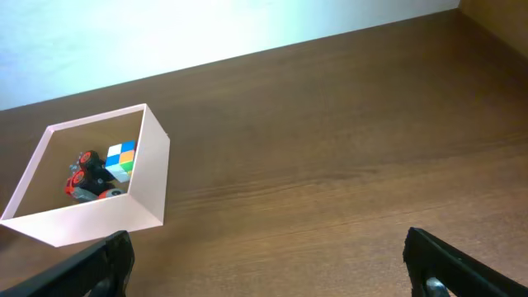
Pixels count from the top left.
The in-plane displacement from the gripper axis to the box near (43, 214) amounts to 30cm left and 16cm down.
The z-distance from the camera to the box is 36cm.
